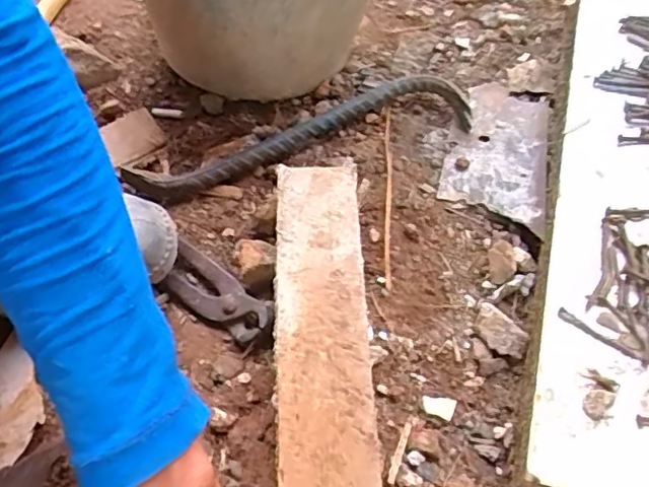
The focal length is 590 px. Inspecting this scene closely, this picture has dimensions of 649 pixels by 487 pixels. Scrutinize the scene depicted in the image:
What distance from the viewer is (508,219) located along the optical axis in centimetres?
44.5

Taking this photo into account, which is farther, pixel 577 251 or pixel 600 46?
pixel 600 46

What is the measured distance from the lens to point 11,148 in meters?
0.244

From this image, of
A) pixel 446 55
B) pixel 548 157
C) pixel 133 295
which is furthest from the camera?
pixel 446 55

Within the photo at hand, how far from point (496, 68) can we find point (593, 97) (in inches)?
4.90

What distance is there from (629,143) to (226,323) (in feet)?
1.059

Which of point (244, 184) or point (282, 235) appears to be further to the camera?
point (244, 184)

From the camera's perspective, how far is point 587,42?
50.6 centimetres

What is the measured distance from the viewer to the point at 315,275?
378 millimetres

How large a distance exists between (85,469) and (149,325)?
70 mm

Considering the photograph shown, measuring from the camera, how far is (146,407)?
0.274 meters

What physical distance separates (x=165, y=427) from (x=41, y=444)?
138mm

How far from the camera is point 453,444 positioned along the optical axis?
0.364 metres

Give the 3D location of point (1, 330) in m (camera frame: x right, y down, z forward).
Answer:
(-0.229, 0.061, 0.416)

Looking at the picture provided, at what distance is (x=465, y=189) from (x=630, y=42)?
0.651 ft

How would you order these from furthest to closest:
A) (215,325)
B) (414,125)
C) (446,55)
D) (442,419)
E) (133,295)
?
1. (446,55)
2. (414,125)
3. (215,325)
4. (442,419)
5. (133,295)

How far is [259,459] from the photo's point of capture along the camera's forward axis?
350mm

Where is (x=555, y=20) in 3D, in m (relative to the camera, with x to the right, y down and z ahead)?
(0.238, -0.230, 0.607)

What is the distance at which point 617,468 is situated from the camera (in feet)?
1.009

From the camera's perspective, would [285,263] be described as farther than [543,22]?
No

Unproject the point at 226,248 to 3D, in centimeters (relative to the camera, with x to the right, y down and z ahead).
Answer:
(-7.5, 0.4, 45.2)

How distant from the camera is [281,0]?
17.88 inches

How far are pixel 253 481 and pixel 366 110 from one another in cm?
32.6
